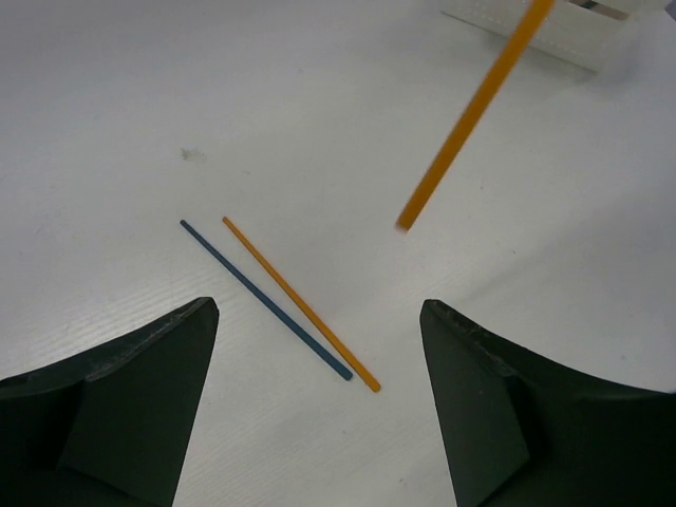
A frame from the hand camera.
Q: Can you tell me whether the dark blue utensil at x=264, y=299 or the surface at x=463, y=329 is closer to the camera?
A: The surface at x=463, y=329
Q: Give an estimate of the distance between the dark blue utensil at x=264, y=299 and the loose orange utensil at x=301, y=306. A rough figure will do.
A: 3 cm
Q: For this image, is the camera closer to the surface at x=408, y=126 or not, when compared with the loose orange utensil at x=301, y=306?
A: No
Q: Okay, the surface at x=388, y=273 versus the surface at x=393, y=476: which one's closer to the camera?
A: The surface at x=393, y=476
